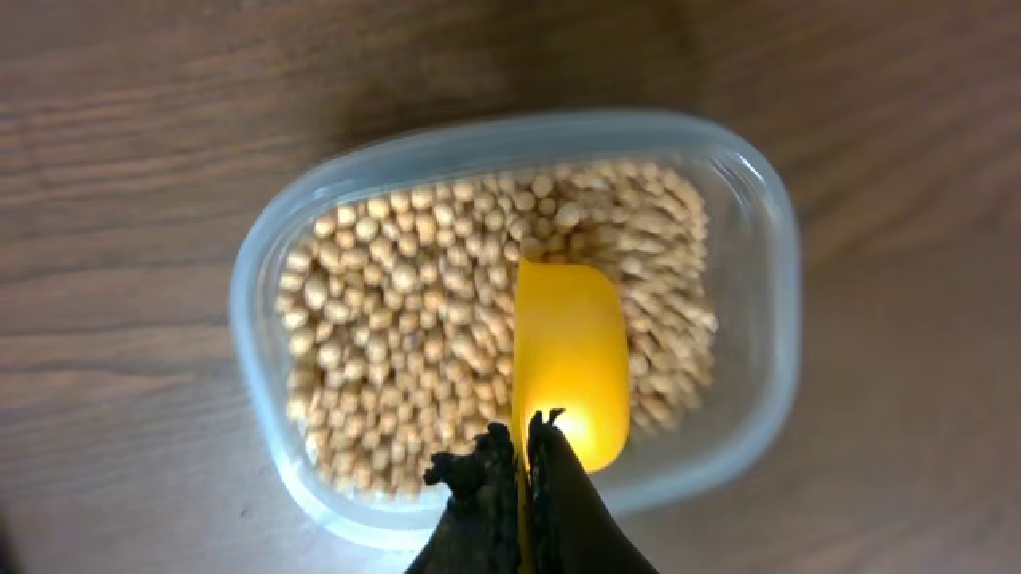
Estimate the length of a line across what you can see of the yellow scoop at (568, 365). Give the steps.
True size ≈ 3.3 cm
Endpoints: (513, 364), (625, 367)
Size in the image = √((625 − 513)² + (367 − 364)²) = 112 px
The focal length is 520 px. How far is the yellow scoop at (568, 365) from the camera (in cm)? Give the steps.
Distance = focal length × true size / size in the image = 520 × 3.3 / 112 = 15.3 cm
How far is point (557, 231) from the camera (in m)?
0.16
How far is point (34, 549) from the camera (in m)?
0.22
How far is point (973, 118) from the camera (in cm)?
22.7
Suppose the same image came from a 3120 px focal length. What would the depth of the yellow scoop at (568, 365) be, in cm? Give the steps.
Distance = focal length × true size / size in the image = 3120 × 3.3 / 112 = 91.9 cm
